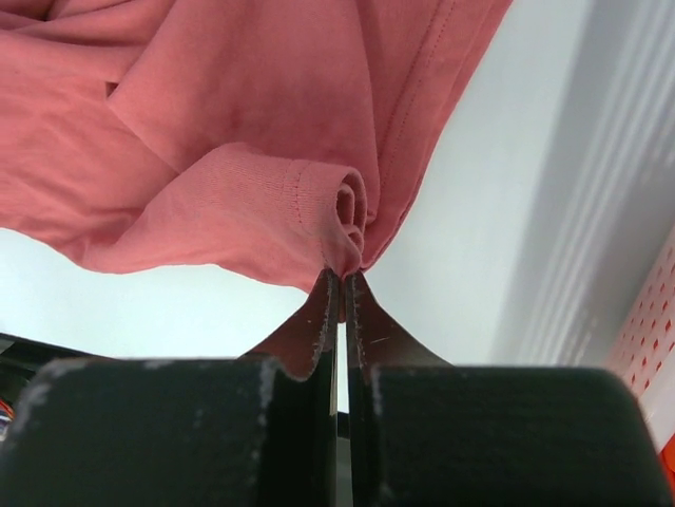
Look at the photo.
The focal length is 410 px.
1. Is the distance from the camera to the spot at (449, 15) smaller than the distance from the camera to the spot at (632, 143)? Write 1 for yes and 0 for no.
1
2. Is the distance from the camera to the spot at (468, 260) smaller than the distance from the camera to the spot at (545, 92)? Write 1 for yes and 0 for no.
0
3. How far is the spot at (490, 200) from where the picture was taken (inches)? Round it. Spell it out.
nine inches
